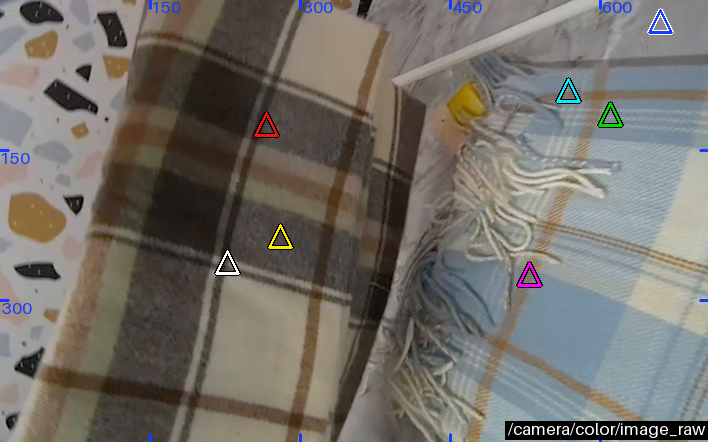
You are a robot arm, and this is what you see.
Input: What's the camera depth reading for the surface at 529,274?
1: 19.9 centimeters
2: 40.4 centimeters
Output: 2: 40.4 centimeters
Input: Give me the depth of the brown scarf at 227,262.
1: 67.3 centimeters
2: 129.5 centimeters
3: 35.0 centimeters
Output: 3: 35.0 centimeters
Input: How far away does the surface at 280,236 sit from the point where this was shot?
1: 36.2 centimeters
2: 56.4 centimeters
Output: 1: 36.2 centimeters
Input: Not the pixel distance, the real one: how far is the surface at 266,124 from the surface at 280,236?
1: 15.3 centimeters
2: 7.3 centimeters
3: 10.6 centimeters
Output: 2: 7.3 centimeters
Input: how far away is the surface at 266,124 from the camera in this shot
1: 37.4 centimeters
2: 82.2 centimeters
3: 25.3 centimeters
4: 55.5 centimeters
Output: 1: 37.4 centimeters
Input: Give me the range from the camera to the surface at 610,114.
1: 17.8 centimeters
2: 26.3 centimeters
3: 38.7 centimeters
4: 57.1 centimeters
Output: 3: 38.7 centimeters
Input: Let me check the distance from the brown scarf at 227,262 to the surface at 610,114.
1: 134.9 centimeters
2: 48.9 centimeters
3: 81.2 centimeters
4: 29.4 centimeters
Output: 4: 29.4 centimeters
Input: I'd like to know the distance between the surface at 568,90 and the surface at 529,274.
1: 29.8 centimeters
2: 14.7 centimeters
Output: 2: 14.7 centimeters
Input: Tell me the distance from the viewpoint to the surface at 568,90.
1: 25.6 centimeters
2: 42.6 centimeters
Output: 2: 42.6 centimeters
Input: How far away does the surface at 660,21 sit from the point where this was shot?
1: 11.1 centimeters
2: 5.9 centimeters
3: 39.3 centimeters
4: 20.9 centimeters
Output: 3: 39.3 centimeters
